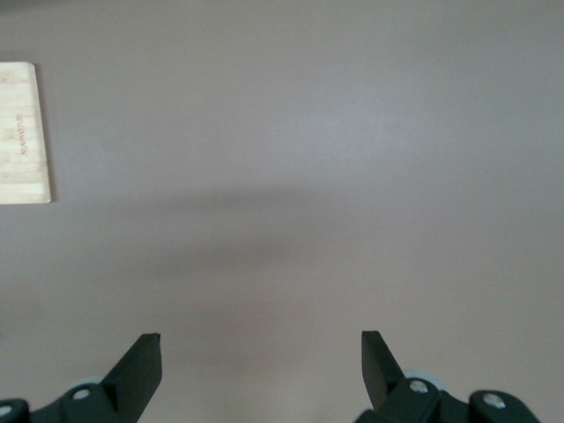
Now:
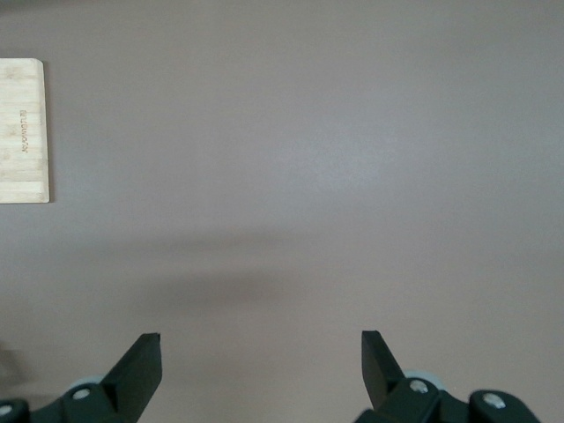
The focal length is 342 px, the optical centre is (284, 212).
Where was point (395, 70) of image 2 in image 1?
[384, 65]
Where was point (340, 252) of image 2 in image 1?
[329, 246]
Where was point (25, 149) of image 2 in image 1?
[24, 152]
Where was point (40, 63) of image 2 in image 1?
[32, 66]
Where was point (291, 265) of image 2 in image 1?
[282, 259]
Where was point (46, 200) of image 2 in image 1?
[48, 200]
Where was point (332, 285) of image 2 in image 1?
[322, 278]
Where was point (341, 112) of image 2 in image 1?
[329, 109]
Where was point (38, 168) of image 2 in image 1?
[38, 170]
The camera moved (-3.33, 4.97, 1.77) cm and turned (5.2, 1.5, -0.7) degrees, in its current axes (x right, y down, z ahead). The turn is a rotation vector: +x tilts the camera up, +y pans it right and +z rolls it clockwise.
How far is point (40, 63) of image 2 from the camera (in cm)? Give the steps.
Same point in image 1: (32, 66)
Lens distortion: small
Without the rotation = (32, 66) rotated by (-5.2, -1.5, 0.7) degrees = (29, 96)
Shift in y = 96 − 63 = 33 px
Pixels from centre = 96 − 212 = -116 px
Depth = (focal length × move down − pixels from centre × move ahead) / shift = (342 × 4.97 − (-116) × 1.77) / 33 = (1699.74 − (-205.32)) / 33 = 1905.06 / 33 = 57.7 cm
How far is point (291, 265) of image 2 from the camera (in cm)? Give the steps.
Same point in image 1: (282, 259)
Lens distortion: small
Without the rotation = (282, 259) rotated by (-5.2, -1.5, 0.7) degrees = (272, 291)
Shift in y = 291 − 265 = 26 px
Pixels from centre = 291 − 212 = 79 px
Depth = (focal length × move down − pixels from centre × move ahead) / shift = (342 × 4.97 − 79 × 1.77) / 26 = (1699.74 − 139.83) / 26 = 1559.91 / 26 = 60.0 cm
